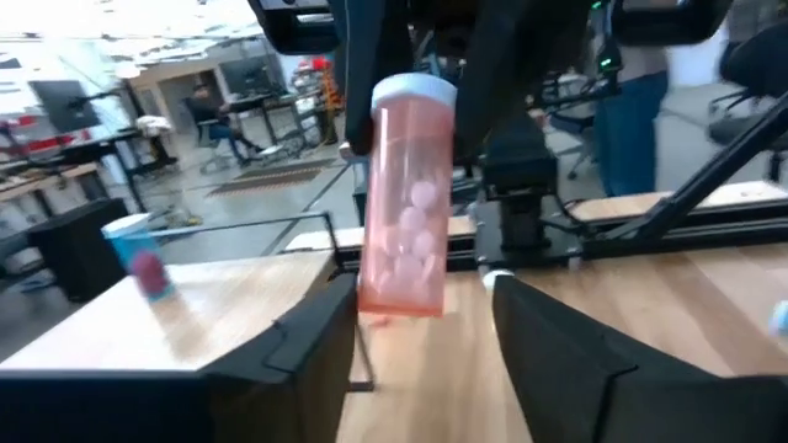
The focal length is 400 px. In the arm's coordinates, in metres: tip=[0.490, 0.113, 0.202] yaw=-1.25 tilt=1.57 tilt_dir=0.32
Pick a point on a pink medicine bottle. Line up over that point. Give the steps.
Pink medicine bottle: pixel (400, 234)
Where the gripper would land: (433, 294)
Error right in the picture ≈ -0.005 m
Error up in the picture ≈ 0.002 m
Picture right, in the arm's axes = (cos(yaw), sin(yaw)) = (cos(-1.25), sin(-1.25)) = (0.315, -0.949)
Picture up, in the arm's axes = (-sin(yaw), cos(yaw)) = (0.949, 0.315)
Move = error right * picture right + error up * picture up = -0.005 * (0.315, -0.949) + 0.002 * (0.949, 0.315) = (0.000, 0.005) m
New position = tip + move = (0.490, 0.113) + (0.000, 0.005) = (0.490, 0.118) m
Distance to move = sqrt(0.000^2 + 0.005^2) = 0.005 m
Lined up to begin with (within 0.02 m)? 0.005 < 0.02, so yes
